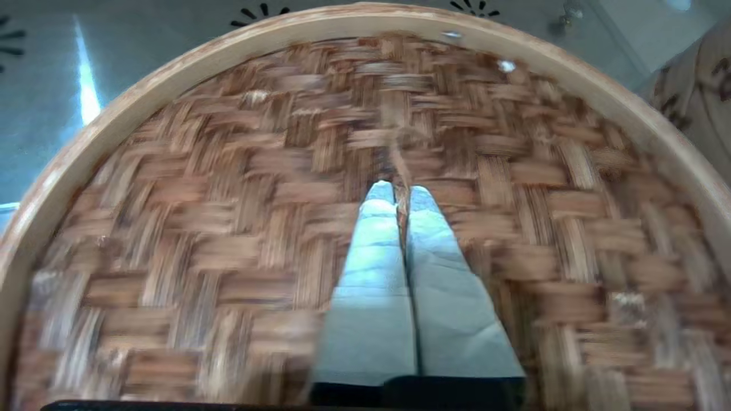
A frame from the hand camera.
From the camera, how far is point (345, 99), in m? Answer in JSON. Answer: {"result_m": 0.170}
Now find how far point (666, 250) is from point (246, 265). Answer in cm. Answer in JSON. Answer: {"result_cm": 15.4}
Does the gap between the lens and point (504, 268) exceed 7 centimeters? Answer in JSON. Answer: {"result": true}
